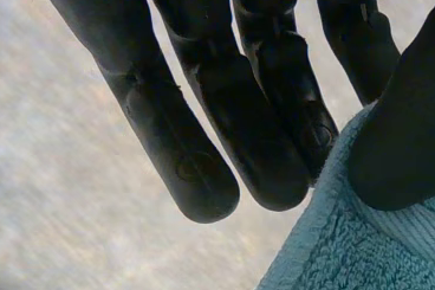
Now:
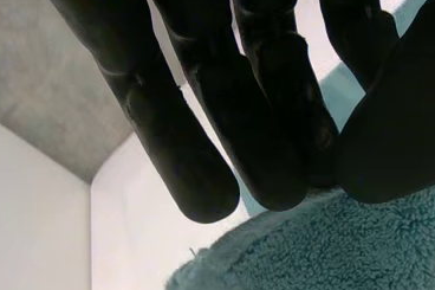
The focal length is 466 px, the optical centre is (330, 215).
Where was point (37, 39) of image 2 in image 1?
[103, 253]
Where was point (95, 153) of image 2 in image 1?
out of view
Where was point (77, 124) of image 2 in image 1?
out of view
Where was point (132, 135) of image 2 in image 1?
out of view
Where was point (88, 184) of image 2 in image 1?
out of view
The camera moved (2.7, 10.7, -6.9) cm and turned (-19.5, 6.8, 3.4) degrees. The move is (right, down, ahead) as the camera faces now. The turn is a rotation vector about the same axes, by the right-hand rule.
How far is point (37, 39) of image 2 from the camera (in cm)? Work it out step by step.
In image 1: (103, 253)
Lens distortion: too large to triangulate
Estimated depth ≈ 61.4 cm
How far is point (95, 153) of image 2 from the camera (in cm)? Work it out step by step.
In image 1: out of view, so can't triangulate
Estimated depth ≈ 71.6 cm
